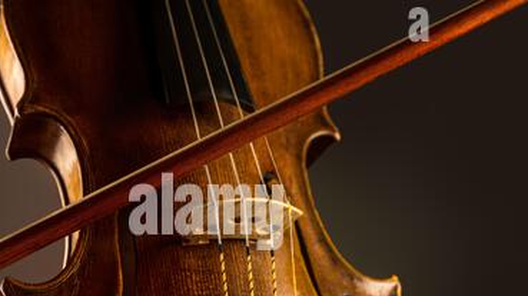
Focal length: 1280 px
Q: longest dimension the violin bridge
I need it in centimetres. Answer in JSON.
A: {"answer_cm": 4.5}
